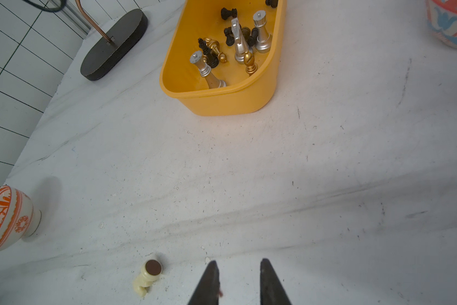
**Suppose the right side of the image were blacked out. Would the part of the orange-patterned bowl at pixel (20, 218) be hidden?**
No

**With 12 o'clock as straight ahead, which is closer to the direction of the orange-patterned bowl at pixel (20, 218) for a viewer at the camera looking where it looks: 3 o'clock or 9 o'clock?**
9 o'clock

